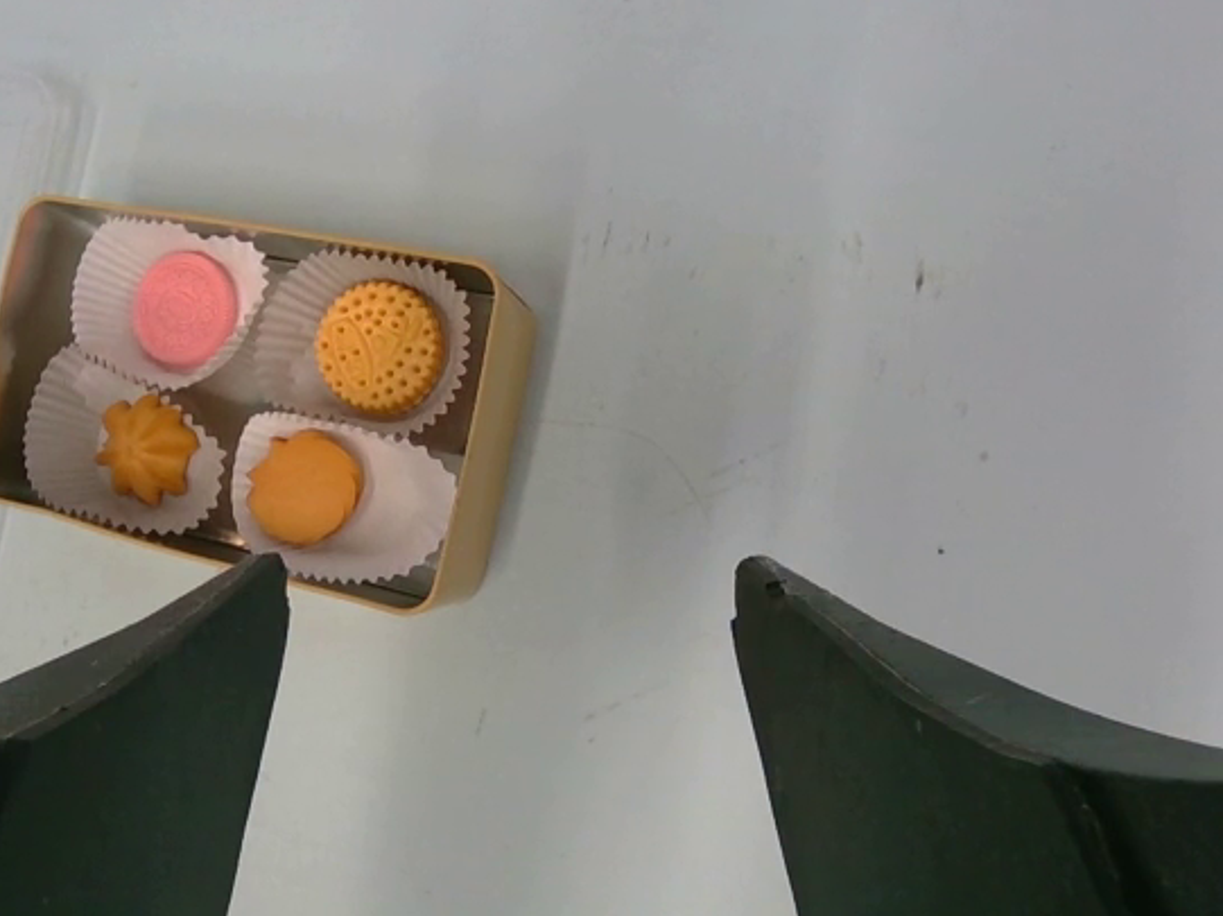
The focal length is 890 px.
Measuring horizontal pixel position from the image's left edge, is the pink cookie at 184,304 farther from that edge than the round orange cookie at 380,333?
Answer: no
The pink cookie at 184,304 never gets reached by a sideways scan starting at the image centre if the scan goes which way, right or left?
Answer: right
